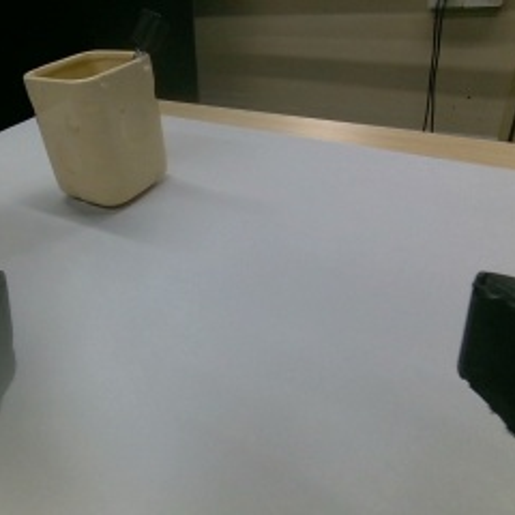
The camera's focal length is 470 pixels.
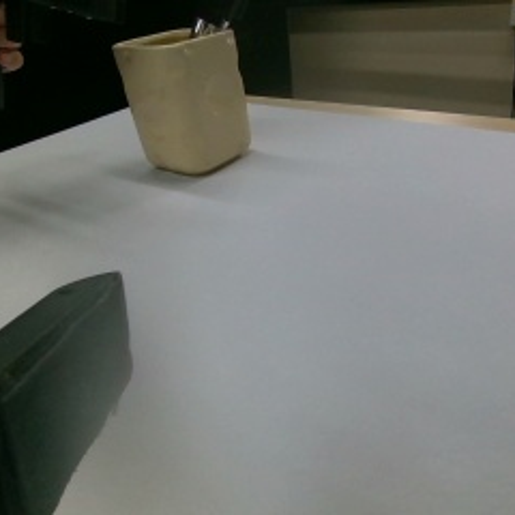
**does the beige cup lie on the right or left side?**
left

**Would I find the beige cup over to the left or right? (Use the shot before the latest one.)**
left

